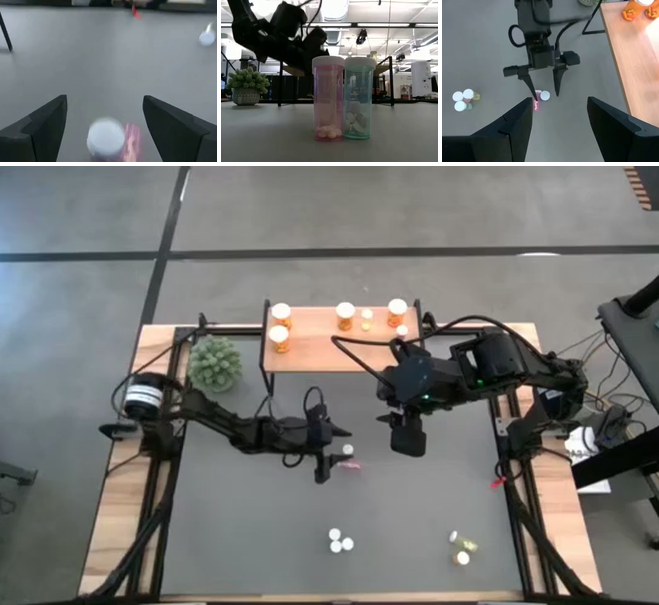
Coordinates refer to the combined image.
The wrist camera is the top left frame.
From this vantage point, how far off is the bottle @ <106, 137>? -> 11.4 centimetres
